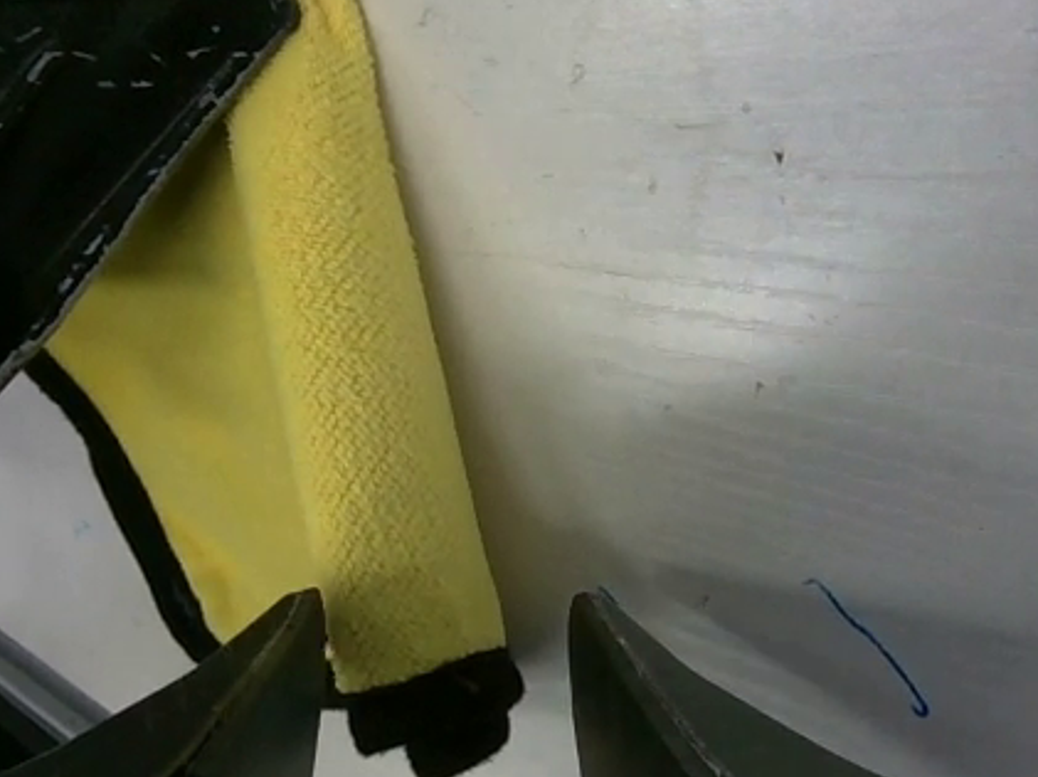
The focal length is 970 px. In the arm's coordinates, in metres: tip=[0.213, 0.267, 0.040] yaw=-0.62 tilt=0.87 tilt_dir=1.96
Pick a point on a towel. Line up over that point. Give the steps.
Towel: at (245, 373)
Spot straight below the gripper: (571, 547)
Error right in the picture ≈ -0.071 m
Error up in the picture ≈ 0.018 m
Picture right, in the arm's axes = (cos(yaw), sin(yaw)) = (cos(-0.62), sin(-0.62)) = (0.814, -0.581)
Picture up, in the arm's axes = (-sin(yaw), cos(yaw)) = (0.581, 0.814)
Move = error right × picture right + error up × picture up = -0.071 × (0.814, -0.581) + 0.018 × (0.581, 0.814) = (-0.047, 0.056) m
New position = tip + move = (0.213, 0.267) + (-0.047, 0.056) = (0.166, 0.323) m
Length of the move = √((-0.047)² + 0.056²) = 0.073 m
Lined up before moving (within 0.02 m)? 0.073 ≥ 0.02, so no
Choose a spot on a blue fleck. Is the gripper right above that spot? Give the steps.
Blue fleck: at (918, 704)
Spot straight below the gripper: (571, 547)
Error right in the picture ≈ 0.059 m
Error up in the picture ≈ -0.002 m
Picture right, in the arm's axes = (cos(yaw), sin(yaw)) = (cos(-0.62), sin(-0.62)) = (0.814, -0.581)
Picture up, in the arm's axes = (-sin(yaw), cos(yaw)) = (0.581, 0.814)
Move = error right × picture right + error up × picture up = 0.059 × (0.814, -0.581) + (-0.002) × (0.581, 0.814) = (0.047, -0.036) m
New position = tip + move = (0.213, 0.267) + (0.047, -0.036) = (0.260, 0.231) m
Length of the move = √(0.047² + (-0.036)²) = 0.059 m
Lined up (within 0.02 m)? 0.059 ≥ 0.02, so no
